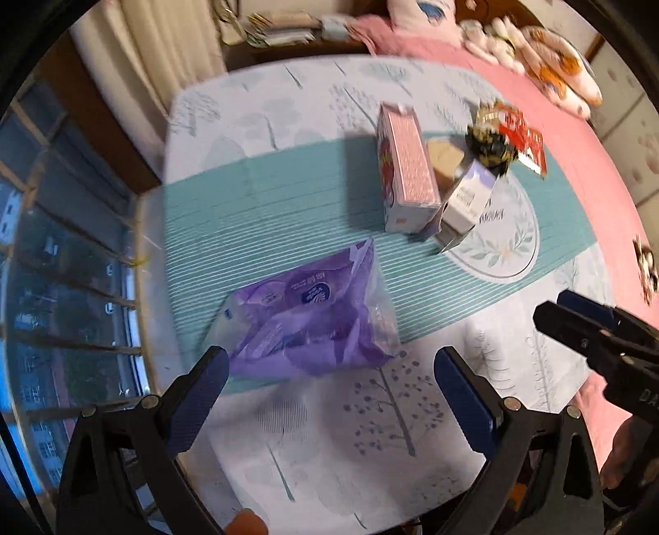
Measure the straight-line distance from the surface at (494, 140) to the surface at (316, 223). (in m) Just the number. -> 0.239
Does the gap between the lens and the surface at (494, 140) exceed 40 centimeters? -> No.
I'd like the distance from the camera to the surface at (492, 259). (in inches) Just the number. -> 9.1
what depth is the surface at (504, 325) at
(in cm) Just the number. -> 21.3
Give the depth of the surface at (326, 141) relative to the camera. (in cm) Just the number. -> 25.5
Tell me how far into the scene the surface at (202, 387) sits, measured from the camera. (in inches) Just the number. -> 3.3
